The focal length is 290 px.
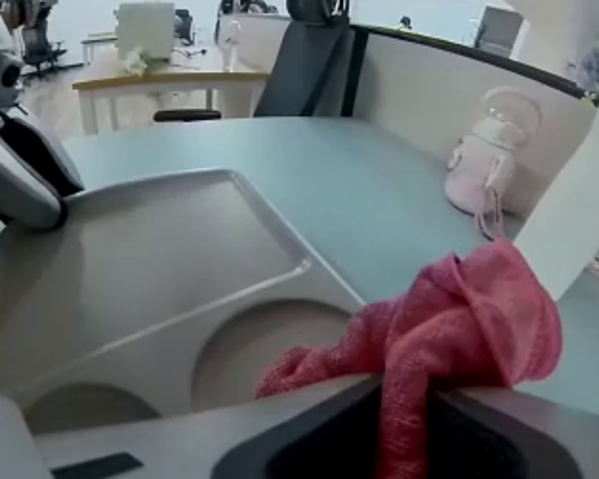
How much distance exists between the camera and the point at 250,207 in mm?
224

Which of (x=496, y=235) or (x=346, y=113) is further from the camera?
(x=346, y=113)

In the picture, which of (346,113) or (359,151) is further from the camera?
(346,113)

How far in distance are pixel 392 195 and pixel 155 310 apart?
1.187 ft

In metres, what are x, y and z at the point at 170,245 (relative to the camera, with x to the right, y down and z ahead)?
(-0.081, 0.004, 0.188)

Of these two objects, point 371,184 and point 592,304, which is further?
point 371,184

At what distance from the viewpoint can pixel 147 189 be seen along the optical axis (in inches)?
9.11

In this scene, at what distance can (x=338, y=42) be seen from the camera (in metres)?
0.591

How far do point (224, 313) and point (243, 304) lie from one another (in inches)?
0.42

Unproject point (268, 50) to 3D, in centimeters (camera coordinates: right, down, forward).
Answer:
(-19.5, -85.2, 123.2)

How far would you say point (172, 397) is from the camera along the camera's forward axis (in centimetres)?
11.1

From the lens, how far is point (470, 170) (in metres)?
0.357

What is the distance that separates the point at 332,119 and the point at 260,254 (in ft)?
2.071

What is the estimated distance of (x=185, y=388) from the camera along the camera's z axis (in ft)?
0.377

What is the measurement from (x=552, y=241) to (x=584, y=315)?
121 millimetres

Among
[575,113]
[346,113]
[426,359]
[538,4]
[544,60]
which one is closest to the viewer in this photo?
[426,359]

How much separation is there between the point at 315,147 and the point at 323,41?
345mm

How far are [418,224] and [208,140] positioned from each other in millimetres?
402

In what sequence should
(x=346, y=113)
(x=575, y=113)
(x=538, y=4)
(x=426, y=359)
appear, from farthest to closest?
(x=538, y=4)
(x=346, y=113)
(x=575, y=113)
(x=426, y=359)

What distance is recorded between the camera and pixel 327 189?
418mm

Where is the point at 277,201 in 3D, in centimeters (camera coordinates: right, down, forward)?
(-2.9, -4.9, 38.6)

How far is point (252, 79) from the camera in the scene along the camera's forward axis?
1225 mm

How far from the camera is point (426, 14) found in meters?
3.799
